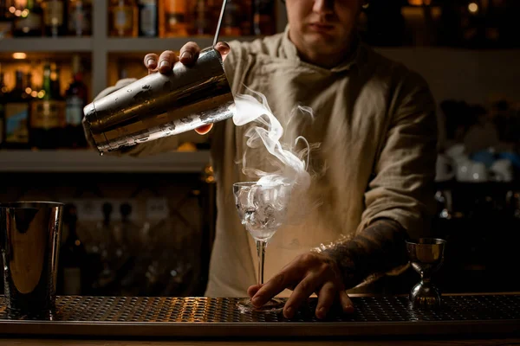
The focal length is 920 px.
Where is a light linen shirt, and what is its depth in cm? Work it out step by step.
Location: (343, 155)
Endpoints: (211, 259), (421, 80)
Size in pixels = √((421 - 211)² + (259 - 80)²) = 276 px
Real size ≈ 49.9 cm
Depth = focal length × real size / size in pixels = 920 × 49.9 / 276 = 166.3 cm
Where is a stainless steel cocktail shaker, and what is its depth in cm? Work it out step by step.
Location: (163, 105)
Endpoints: (87, 129), (227, 80)
Size in pixels = √((227 - 87)² + (129 - 80)²) = 148 px
Real size ≈ 20.0 cm
Depth = focal length × real size / size in pixels = 920 × 20.0 / 148 = 124.3 cm
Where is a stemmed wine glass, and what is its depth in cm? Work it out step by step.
Location: (261, 225)
Endpoints: (261, 185), (261, 311)
Size in pixels = 311 - 185 = 126 px
Real size ≈ 17.7 cm
Depth = focal length × real size / size in pixels = 920 × 17.7 / 126 = 129.2 cm
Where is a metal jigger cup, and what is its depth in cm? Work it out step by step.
Location: (425, 267)
Endpoints: (425, 307), (426, 238)
Size in pixels = √((426 - 425)² + (307 - 238)²) = 69 px
Real size ≈ 9.6 cm
Depth = focal length × real size / size in pixels = 920 × 9.6 / 69 = 128.0 cm
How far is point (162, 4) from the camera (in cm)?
218.7
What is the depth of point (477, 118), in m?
2.278
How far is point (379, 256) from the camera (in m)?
1.435
